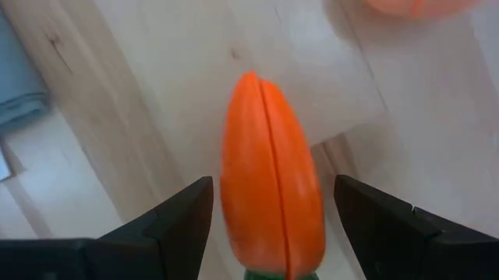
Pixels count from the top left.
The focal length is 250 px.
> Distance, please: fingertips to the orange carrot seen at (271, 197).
2.6 cm.
